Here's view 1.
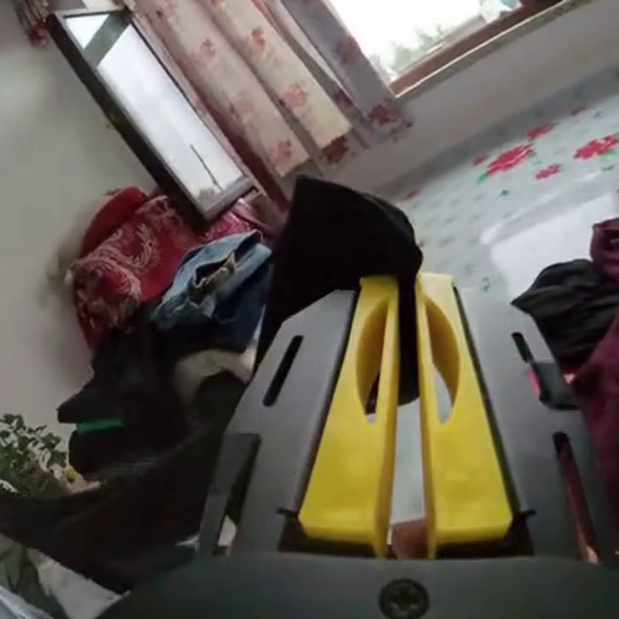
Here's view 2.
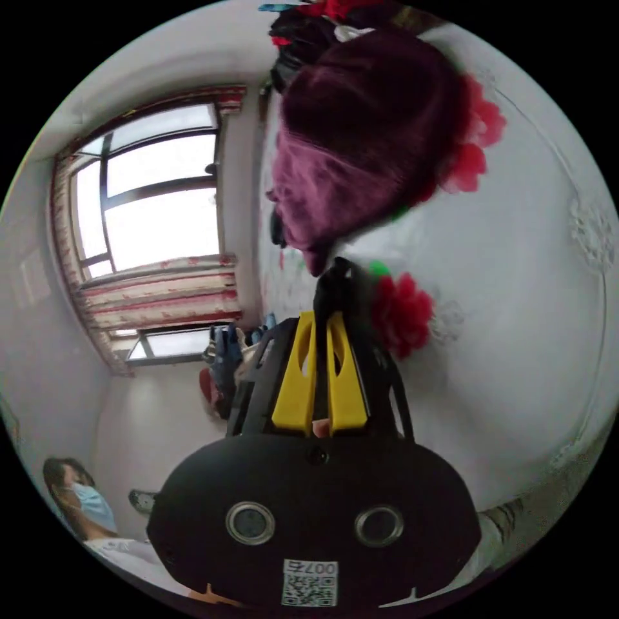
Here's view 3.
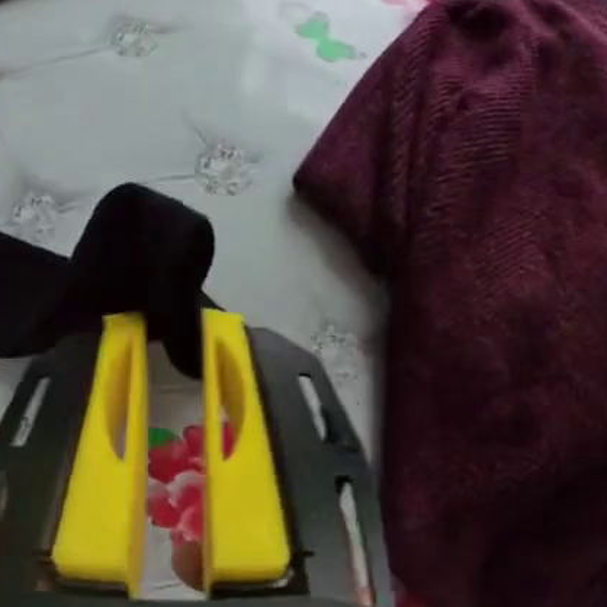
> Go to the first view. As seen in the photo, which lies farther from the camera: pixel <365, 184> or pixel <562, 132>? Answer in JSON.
{"estimate": "pixel <365, 184>"}
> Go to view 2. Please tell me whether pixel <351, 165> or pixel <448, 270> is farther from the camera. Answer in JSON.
{"estimate": "pixel <351, 165>"}
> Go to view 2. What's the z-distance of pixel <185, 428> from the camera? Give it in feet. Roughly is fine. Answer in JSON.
{"estimate_ft": 5}
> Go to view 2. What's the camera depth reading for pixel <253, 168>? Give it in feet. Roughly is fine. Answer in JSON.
{"estimate_ft": 5}
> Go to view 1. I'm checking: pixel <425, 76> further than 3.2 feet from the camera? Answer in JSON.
{"estimate": true}
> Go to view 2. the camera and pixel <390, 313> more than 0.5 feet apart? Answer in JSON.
{"estimate": true}
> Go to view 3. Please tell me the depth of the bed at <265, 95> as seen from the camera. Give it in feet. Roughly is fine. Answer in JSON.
{"estimate_ft": 1}
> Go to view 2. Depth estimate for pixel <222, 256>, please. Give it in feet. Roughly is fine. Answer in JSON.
{"estimate_ft": 6}
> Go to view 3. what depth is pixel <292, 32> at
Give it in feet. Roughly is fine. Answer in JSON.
{"estimate_ft": 1}
